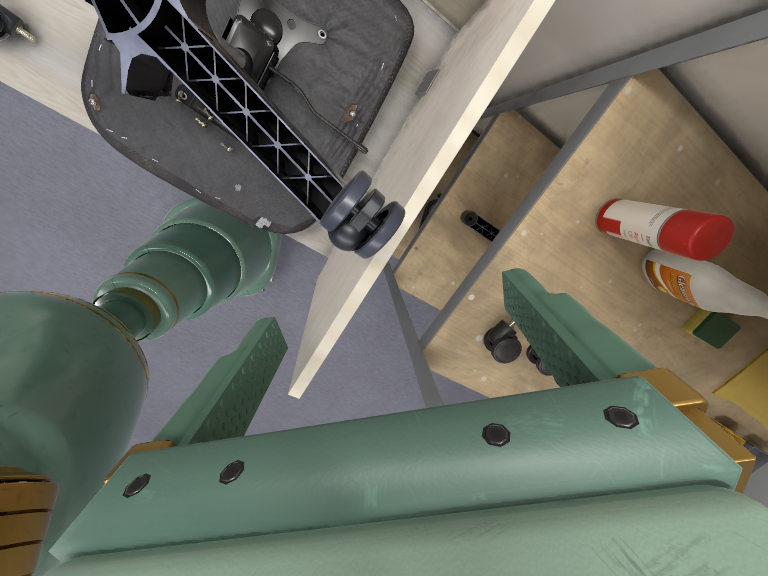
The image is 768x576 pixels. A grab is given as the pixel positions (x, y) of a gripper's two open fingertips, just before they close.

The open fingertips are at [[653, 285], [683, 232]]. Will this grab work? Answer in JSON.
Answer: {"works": false, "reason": "finger_hits_object"}

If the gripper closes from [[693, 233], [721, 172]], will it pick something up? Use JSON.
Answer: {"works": false, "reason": "finger_hits_object"}

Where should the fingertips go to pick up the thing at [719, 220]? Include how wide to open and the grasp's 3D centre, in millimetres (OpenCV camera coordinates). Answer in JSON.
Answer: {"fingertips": [[672, 261], [705, 204]], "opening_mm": 84, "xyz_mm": [439, -78, 445]}

